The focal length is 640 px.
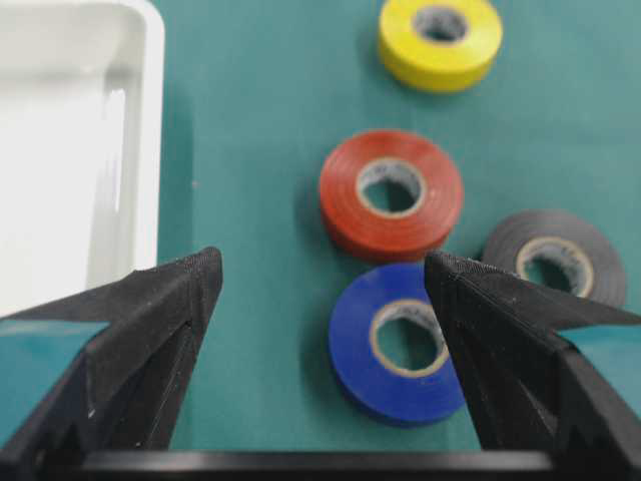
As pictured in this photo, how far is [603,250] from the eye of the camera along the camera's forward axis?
0.322m

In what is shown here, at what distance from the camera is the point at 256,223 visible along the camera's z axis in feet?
1.119

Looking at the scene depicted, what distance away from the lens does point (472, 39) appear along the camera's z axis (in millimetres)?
386

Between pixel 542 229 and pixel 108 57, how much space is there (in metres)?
0.264

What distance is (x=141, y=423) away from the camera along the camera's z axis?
0.418ft

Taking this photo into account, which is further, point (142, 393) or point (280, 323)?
point (280, 323)

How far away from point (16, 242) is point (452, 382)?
0.228m

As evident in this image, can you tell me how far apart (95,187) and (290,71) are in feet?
0.450

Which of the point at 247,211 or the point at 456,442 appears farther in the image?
the point at 247,211

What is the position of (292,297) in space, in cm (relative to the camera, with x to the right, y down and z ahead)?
(-0.8, 3.1, 32.2)

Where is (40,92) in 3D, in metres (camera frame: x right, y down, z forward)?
(-0.159, -0.085, 0.376)

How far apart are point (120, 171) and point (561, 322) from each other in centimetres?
29.4

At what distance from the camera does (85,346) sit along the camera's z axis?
0.319ft

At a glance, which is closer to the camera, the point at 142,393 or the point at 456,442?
the point at 142,393

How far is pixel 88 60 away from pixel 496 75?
249 mm

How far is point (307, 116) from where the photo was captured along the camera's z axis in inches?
14.86

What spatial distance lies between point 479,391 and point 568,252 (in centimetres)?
21.8

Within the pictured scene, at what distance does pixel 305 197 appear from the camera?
0.351 meters

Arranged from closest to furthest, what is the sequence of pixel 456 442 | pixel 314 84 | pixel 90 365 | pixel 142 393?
pixel 90 365
pixel 142 393
pixel 456 442
pixel 314 84

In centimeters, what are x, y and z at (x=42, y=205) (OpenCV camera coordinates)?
(-14.3, -1.6, 34.1)

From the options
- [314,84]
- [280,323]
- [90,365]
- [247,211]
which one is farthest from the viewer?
[314,84]

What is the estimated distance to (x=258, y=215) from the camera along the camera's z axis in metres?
0.343

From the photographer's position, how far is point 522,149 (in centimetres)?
37.4
